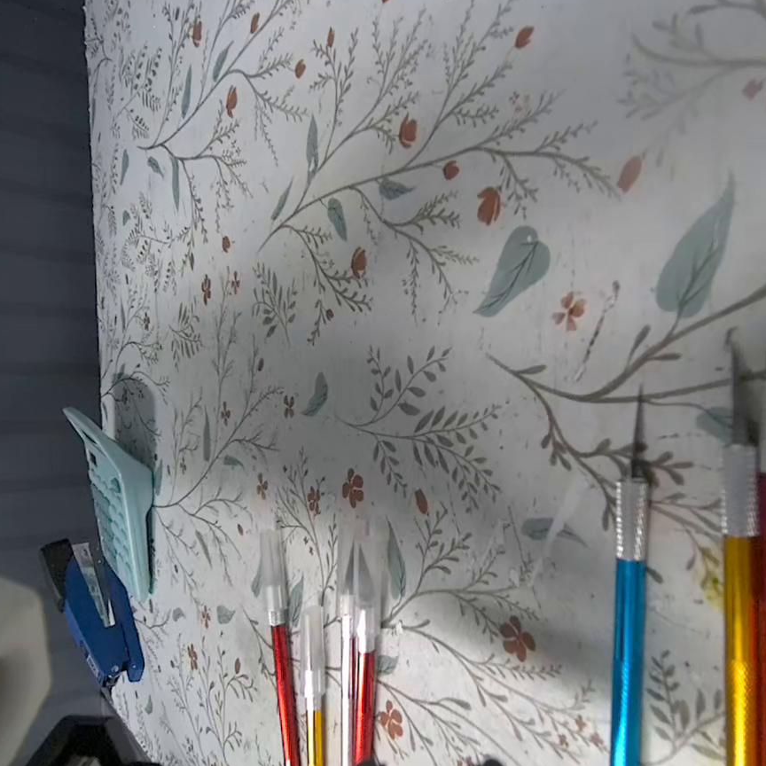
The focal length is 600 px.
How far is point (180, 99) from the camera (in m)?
0.408
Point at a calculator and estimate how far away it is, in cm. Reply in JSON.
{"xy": [119, 486], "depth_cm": 48.3}
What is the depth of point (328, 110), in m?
0.273
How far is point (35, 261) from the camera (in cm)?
60.6
